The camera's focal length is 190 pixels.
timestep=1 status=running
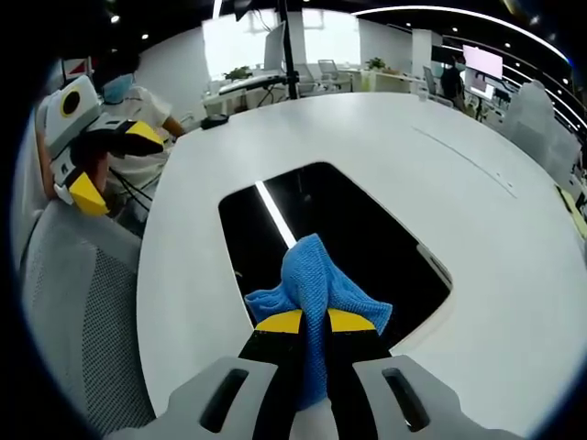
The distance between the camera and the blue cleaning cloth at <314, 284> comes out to 12 cm.
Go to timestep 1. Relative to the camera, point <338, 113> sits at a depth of 46 cm.
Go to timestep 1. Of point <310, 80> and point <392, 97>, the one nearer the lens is point <392, 97>.
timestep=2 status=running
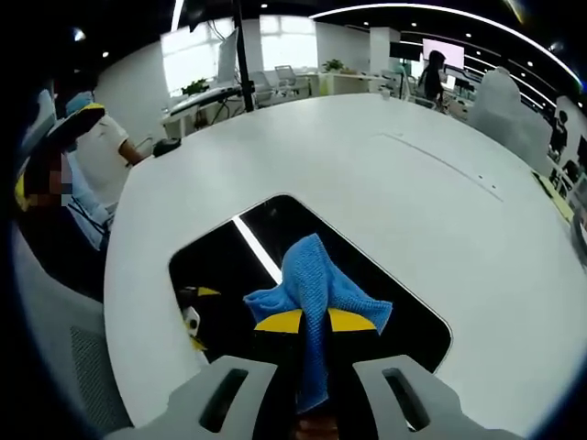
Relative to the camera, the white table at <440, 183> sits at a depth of 23 cm.
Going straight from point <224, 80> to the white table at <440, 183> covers 86 cm.
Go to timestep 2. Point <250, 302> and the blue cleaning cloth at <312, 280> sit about 5 cm from each other.
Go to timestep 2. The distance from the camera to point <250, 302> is 12 cm.
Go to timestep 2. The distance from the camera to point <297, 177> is 26 cm.
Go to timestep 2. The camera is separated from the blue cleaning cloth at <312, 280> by 12 cm.
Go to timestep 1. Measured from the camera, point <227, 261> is 18 cm away.
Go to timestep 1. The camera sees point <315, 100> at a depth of 60 cm.
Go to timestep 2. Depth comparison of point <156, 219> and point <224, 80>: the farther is point <224, 80>.
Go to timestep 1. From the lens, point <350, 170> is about 26 cm away.
